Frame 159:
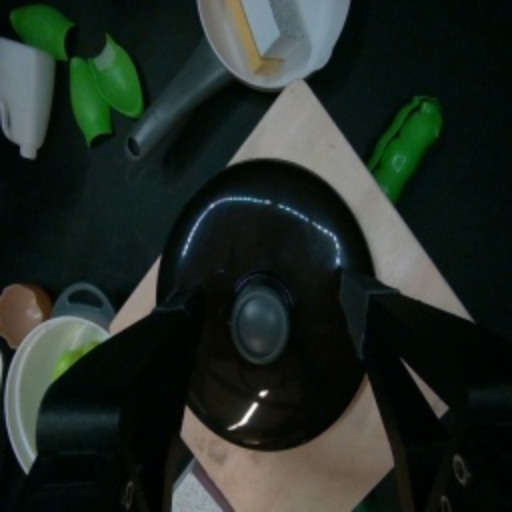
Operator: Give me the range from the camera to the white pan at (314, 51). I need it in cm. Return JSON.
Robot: {"answer_cm": 24.7}
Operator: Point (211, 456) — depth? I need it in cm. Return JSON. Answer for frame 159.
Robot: {"answer_cm": 17.7}
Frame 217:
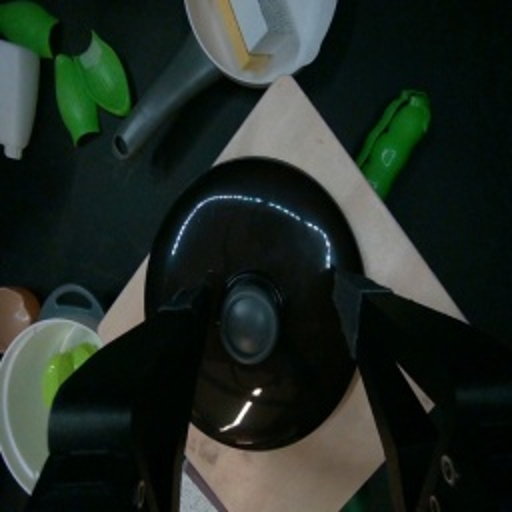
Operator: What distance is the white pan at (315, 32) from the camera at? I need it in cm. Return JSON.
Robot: {"answer_cm": 24.2}
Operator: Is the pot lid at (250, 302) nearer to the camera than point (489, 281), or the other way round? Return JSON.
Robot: {"answer": "pot lid at (250, 302)"}
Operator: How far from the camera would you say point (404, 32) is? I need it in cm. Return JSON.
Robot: {"answer_cm": 24.9}
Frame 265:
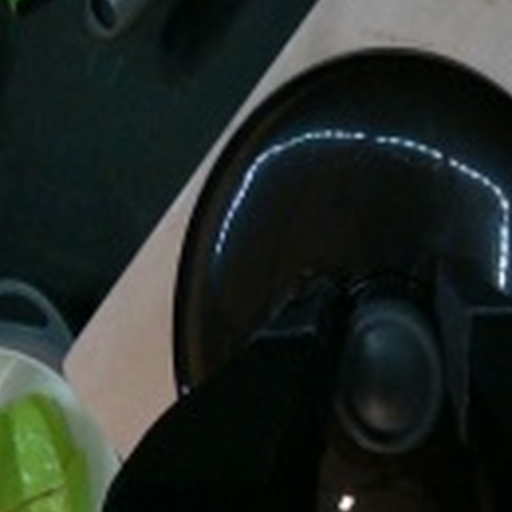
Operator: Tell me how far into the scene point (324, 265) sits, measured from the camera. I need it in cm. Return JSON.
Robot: {"answer_cm": 15.1}
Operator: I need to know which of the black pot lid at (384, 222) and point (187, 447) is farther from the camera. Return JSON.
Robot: {"answer": "black pot lid at (384, 222)"}
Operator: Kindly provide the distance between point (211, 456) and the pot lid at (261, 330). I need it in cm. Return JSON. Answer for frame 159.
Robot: {"answer_cm": 7.8}
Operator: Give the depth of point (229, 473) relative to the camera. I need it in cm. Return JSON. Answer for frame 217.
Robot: {"answer_cm": 17.6}
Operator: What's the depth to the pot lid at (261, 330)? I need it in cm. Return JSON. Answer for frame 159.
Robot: {"answer_cm": 13.7}
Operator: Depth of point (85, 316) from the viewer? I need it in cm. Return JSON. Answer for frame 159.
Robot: {"answer_cm": 23.7}
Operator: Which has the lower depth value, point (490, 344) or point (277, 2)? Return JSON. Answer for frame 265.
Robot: {"answer": "point (490, 344)"}
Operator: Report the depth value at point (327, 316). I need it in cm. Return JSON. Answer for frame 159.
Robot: {"answer_cm": 15.0}
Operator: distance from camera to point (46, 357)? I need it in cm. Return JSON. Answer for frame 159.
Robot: {"answer_cm": 26.0}
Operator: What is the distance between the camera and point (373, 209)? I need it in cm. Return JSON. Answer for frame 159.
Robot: {"answer_cm": 16.1}
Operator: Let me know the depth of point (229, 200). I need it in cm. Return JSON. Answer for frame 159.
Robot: {"answer_cm": 15.0}
